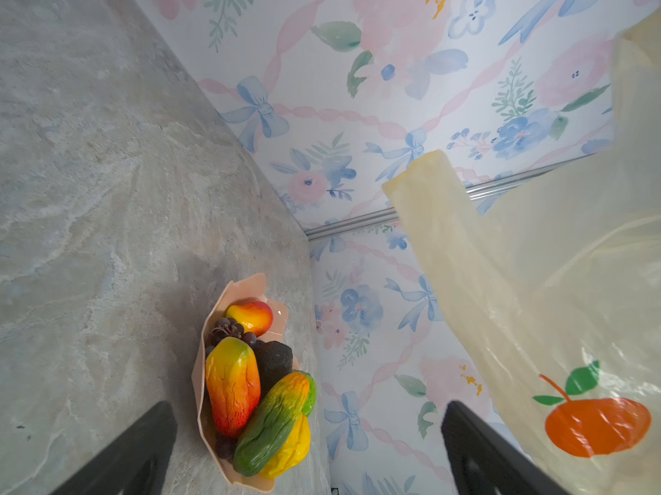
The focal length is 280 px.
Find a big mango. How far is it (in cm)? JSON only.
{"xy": [231, 365], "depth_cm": 25.8}
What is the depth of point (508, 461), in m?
0.06
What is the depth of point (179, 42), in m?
0.45
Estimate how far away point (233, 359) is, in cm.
25.9
